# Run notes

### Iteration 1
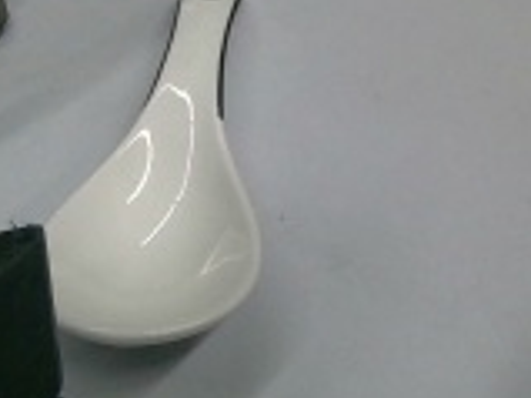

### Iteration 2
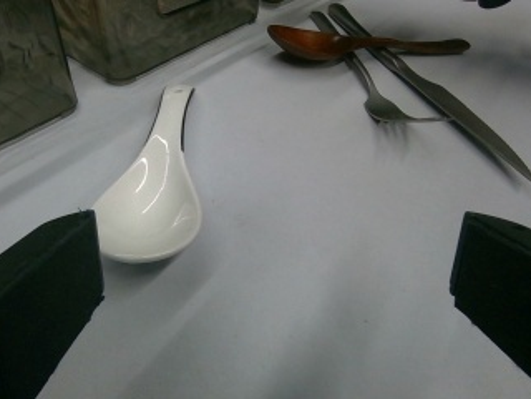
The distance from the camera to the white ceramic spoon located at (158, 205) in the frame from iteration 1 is 155mm.
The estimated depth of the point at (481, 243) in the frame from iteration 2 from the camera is 78mm.
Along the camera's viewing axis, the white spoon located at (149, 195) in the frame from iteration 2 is 149mm out.
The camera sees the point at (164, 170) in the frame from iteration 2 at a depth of 160mm.
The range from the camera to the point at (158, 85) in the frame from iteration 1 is 178mm.
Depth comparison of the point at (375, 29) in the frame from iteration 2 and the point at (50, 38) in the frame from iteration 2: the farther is the point at (375, 29) in the frame from iteration 2.
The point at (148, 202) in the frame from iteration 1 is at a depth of 155mm.
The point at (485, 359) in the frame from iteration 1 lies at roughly 147mm from the camera.
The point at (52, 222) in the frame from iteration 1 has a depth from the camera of 147mm.
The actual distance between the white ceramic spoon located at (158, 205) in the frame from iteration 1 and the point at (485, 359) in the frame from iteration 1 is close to 75mm.
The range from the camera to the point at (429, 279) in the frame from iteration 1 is 160mm.
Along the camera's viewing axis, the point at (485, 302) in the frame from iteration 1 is 156mm out.
